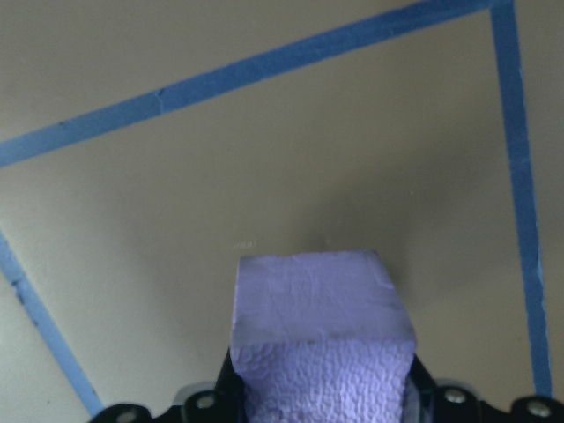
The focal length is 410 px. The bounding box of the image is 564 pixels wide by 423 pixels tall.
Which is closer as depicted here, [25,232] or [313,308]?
[313,308]

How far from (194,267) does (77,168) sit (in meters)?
0.07

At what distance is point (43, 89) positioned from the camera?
0.548ft

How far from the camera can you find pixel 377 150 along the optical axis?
17.8 centimetres

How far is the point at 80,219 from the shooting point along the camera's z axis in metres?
0.19

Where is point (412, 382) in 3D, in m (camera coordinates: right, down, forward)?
(0.036, 0.050, 0.117)

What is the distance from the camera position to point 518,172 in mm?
183

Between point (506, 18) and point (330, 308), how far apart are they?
0.439ft

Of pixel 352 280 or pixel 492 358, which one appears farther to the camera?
pixel 492 358

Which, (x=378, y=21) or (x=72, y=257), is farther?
(x=72, y=257)

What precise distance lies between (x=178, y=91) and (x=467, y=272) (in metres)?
0.16

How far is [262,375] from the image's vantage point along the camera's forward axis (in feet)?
0.40

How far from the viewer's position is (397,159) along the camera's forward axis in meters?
0.18

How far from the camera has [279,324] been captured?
0.12m

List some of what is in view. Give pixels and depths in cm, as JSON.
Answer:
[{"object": "purple block", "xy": [322, 340], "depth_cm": 11.9}]

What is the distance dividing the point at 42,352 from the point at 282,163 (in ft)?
0.52

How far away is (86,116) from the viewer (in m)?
0.17

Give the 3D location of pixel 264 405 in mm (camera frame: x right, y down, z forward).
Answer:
(-7, 62, 128)
